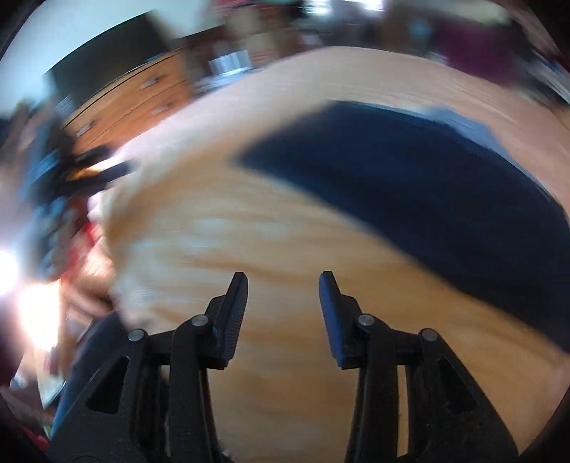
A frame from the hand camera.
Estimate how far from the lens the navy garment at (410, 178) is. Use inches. 8.5 inches
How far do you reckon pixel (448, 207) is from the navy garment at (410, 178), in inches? 2.2 inches
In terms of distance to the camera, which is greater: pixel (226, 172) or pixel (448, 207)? pixel (226, 172)
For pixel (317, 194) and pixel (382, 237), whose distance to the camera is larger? pixel (317, 194)
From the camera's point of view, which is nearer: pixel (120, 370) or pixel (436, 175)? pixel (120, 370)
